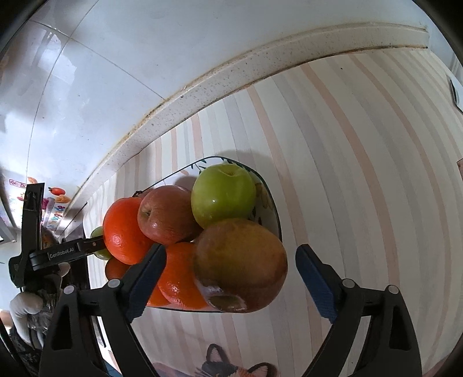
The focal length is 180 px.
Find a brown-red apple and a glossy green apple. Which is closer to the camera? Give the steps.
Brown-red apple: at (240, 264), depth ≈ 9.0 cm
Glossy green apple: at (222, 199), depth ≈ 12.8 cm
Compare the depths: 9.0 < 12.8
Closer: brown-red apple
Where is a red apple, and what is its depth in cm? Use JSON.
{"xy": [166, 214], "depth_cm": 14.8}
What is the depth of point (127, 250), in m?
0.169
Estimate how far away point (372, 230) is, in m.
0.121
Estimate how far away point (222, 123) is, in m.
0.223
